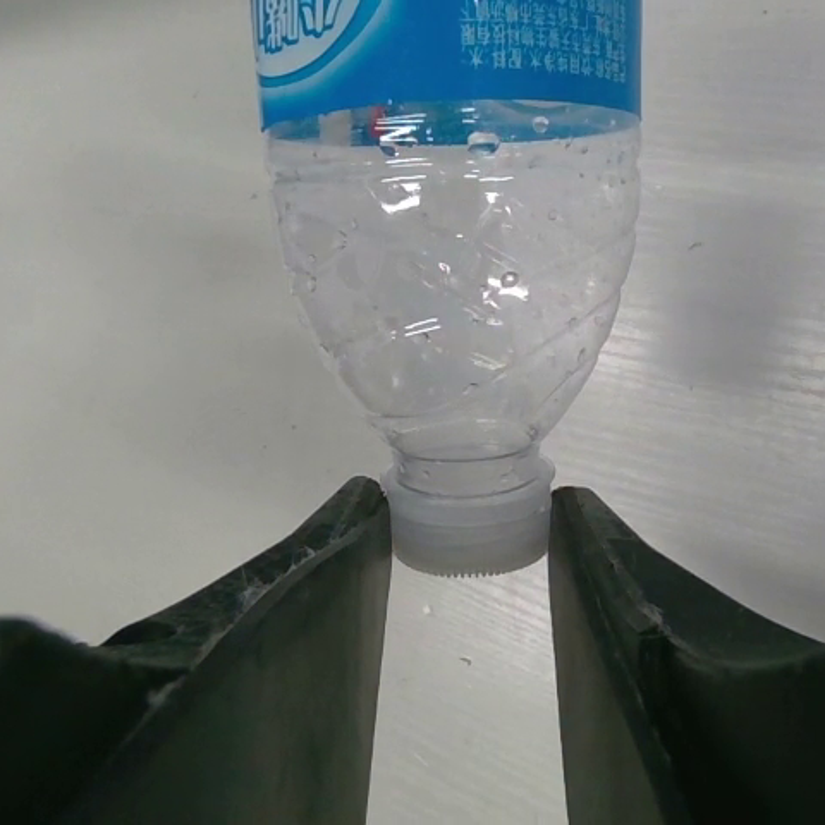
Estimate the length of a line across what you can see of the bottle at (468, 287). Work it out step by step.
True size: about 5.3 cm
Endpoints: (293, 287), (619, 287)
Apparent size = 619 - 293 = 326 px
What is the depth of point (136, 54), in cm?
38.0
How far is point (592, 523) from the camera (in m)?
0.117
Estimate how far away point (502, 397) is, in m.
0.116
